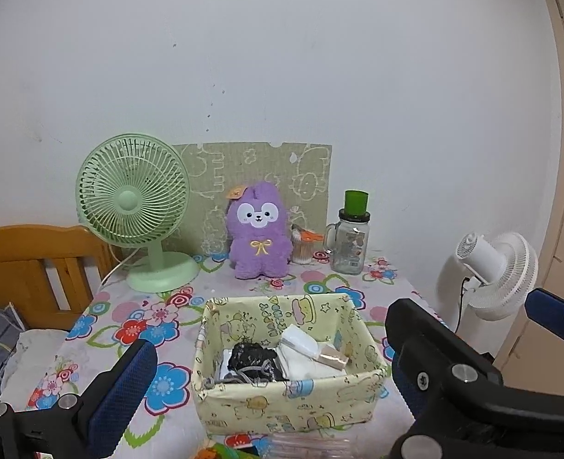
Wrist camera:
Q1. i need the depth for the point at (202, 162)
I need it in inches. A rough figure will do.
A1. I'd estimate 26 inches.

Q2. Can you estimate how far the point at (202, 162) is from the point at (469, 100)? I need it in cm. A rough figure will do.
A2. Around 80 centimeters.

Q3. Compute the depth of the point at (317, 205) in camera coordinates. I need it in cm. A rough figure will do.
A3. It's about 73 centimeters away.

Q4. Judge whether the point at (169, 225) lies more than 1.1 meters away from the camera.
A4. No

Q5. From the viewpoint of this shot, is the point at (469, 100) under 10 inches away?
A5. No

